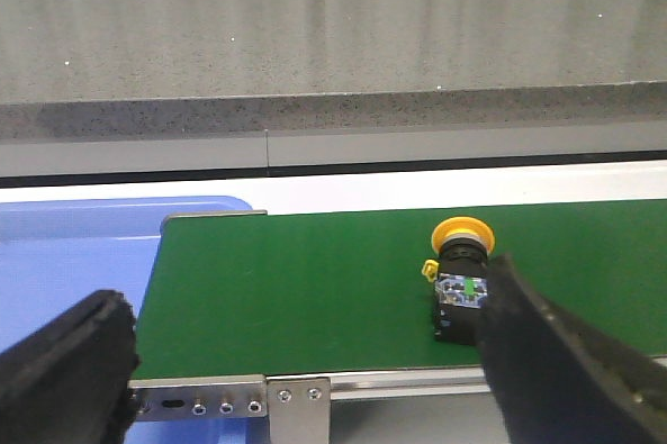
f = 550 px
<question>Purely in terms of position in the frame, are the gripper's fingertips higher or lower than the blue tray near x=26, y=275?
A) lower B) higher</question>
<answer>A) lower</answer>
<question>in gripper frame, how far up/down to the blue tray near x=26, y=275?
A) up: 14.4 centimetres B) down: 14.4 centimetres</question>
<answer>B) down: 14.4 centimetres</answer>
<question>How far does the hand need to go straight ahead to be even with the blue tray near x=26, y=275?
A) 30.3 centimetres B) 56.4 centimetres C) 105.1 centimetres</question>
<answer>A) 30.3 centimetres</answer>
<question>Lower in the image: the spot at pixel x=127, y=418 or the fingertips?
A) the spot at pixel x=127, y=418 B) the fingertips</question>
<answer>A) the spot at pixel x=127, y=418</answer>
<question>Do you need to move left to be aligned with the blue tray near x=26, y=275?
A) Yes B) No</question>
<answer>A) Yes</answer>
